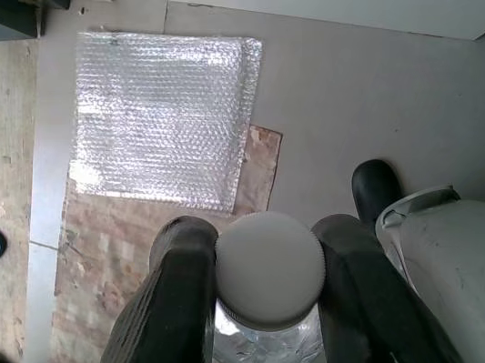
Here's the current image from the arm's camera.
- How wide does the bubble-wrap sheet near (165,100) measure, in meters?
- Roughly 0.314 meters.
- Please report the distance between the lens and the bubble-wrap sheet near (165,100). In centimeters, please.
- The depth is 62.5 centimeters.
